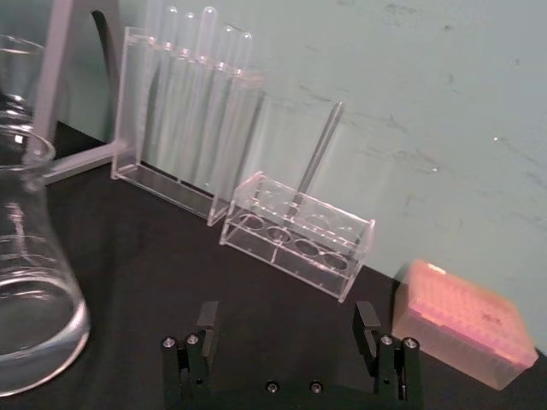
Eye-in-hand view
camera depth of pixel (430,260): 16in.
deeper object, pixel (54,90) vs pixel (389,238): Pixel (389,238).
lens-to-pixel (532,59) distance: 12in.
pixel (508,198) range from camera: 14in.
